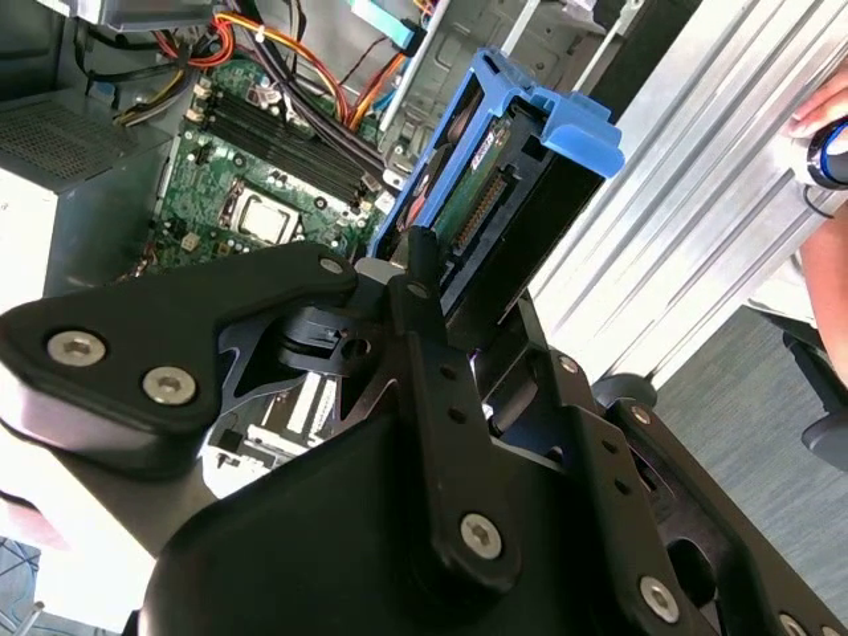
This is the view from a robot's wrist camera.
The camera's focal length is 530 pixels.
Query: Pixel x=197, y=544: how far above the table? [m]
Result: 0.412 m
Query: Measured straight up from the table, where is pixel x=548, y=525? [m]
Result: 0.394 m
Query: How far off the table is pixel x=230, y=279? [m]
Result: 0.366 m
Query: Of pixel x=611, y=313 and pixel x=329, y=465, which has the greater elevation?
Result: pixel x=329, y=465
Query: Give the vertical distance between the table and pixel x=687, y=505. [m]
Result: 0.379 m
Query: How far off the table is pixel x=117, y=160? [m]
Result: 0.079 m
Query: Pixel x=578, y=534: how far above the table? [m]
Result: 0.394 m
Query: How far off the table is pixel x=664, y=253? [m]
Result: 0.000 m
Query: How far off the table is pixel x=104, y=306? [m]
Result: 0.384 m
